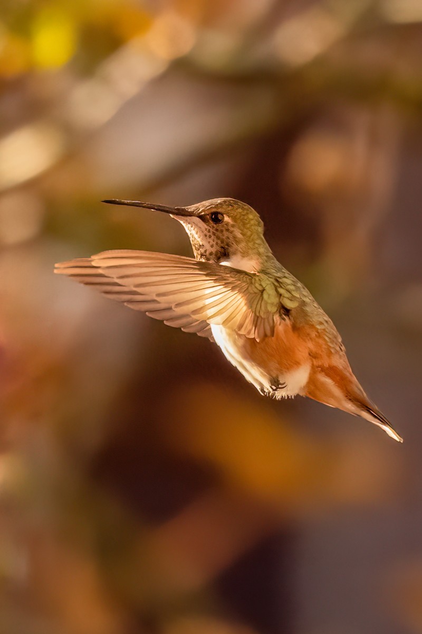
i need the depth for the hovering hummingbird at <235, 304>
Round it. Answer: Somewhere near 0.23m.
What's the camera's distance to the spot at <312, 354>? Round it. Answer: Close to 0.25m.
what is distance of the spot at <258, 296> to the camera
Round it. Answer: Around 0.23m.
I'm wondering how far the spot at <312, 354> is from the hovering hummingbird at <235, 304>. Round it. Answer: approx 0.03m
